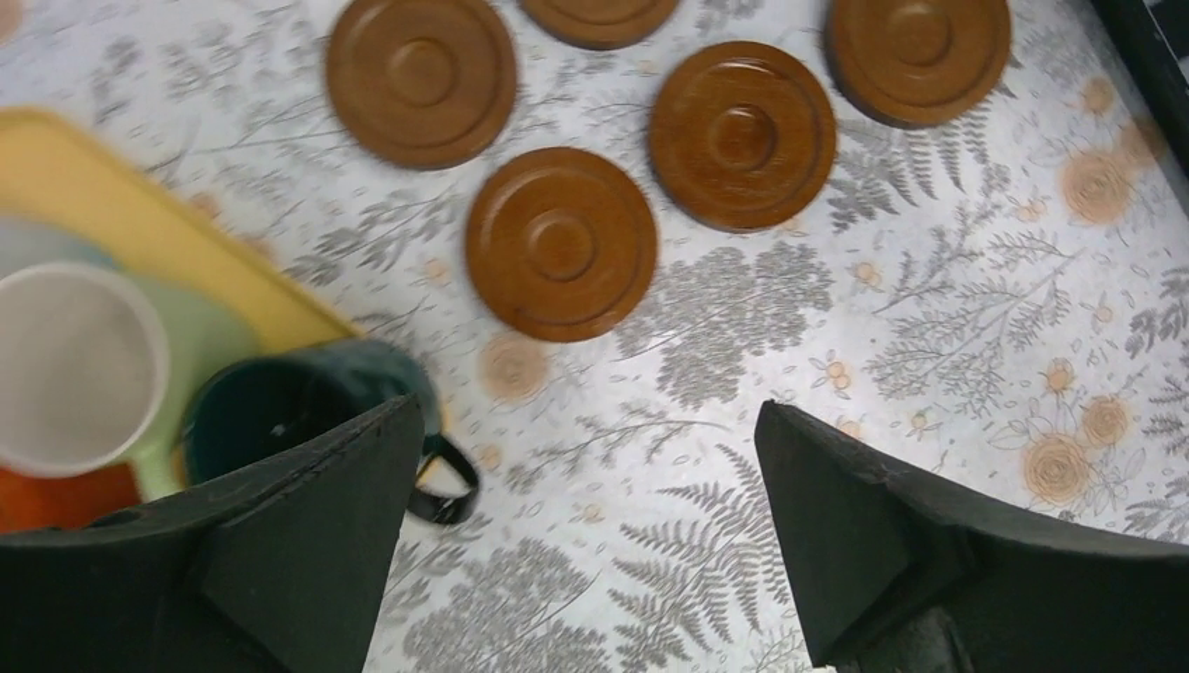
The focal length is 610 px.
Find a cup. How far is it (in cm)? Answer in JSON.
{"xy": [117, 340], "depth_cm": 28.0}
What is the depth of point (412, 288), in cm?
34.3
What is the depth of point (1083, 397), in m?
0.358
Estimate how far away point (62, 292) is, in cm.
24.7
